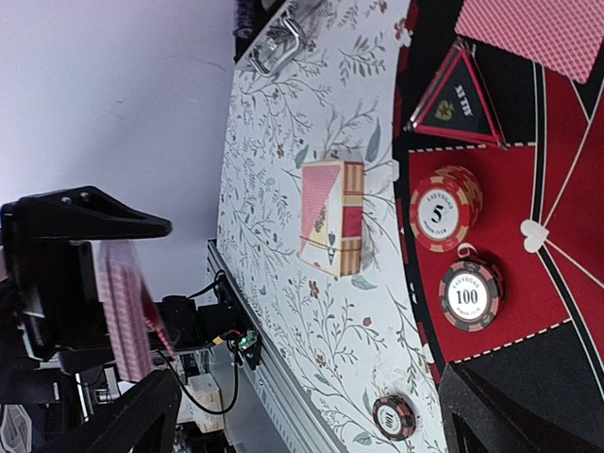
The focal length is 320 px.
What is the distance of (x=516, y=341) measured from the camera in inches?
5.42

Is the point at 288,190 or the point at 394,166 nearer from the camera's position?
the point at 394,166

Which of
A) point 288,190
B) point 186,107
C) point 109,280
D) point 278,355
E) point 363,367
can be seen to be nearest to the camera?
point 109,280

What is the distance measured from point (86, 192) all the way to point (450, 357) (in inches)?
9.79

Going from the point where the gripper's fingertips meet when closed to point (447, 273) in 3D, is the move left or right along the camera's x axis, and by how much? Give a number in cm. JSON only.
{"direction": "right", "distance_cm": 8.0}

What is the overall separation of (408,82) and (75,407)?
3.474 ft

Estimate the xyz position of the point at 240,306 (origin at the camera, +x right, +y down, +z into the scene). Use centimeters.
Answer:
(-10.6, 13.6, 51.9)

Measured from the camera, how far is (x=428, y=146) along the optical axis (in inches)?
7.35

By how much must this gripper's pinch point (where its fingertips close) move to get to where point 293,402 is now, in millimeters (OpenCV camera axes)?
(-14, 178, 282)

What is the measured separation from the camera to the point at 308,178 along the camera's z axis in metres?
0.281

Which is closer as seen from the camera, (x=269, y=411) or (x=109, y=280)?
(x=109, y=280)

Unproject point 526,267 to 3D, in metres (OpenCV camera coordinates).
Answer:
(0.113, 0.022, 0.135)

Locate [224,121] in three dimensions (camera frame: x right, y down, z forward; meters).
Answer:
(-0.159, -0.208, 0.611)

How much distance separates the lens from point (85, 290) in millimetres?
185

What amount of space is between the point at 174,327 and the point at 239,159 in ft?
0.927

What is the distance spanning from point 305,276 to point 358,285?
0.086m

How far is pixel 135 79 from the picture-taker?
19.40 inches

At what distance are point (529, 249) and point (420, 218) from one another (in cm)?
6.3

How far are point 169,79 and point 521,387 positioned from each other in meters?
0.647

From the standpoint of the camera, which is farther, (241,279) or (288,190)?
(241,279)

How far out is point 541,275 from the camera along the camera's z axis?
0.419ft

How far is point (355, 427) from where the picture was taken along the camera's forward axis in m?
0.265

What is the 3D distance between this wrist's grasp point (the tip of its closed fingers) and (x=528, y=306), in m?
0.121

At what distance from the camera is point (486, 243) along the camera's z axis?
0.511ft

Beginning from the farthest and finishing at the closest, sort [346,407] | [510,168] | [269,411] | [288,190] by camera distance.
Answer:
1. [269,411]
2. [288,190]
3. [346,407]
4. [510,168]

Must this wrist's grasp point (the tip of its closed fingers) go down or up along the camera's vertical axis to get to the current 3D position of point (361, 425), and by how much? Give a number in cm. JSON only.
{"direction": "down", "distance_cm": 13.4}

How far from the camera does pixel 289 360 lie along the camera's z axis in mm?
381
